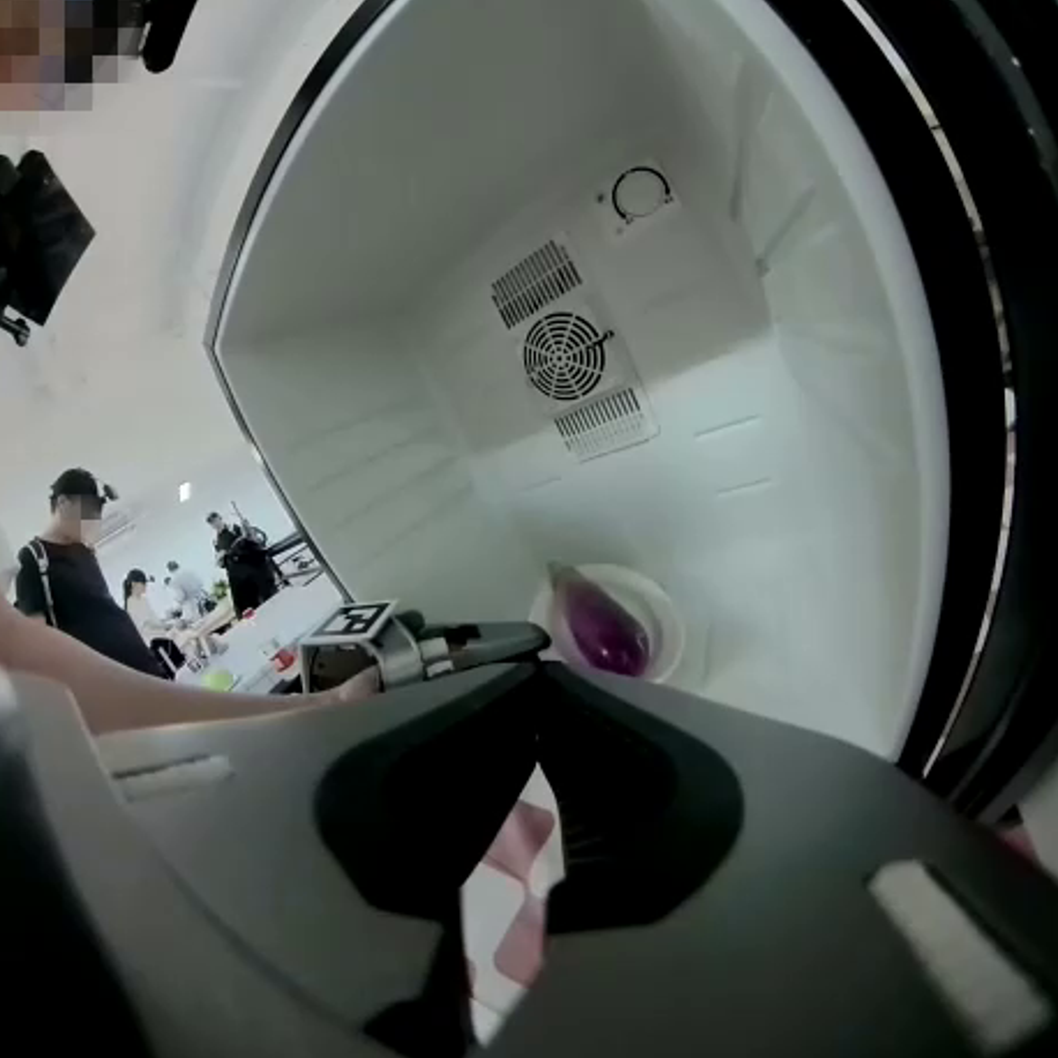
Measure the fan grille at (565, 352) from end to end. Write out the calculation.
Physical size ≈ 8.0 cm
Endpoints: (554, 397), (575, 314)
Apparent size = √((575 - 554)² + (397 - 314)²) = 86 px
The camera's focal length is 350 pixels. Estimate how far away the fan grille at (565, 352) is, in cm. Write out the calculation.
Depth = focal length · physical size / apparent size = 350 · 8.0 / 86 = 32.6 cm
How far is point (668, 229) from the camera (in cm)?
22.2
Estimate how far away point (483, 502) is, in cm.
43.8
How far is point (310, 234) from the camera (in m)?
0.17
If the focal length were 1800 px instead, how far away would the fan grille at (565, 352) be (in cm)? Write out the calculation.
Depth = focal length · physical size / apparent size = 1800 · 8.0 / 86 = 167.4 cm
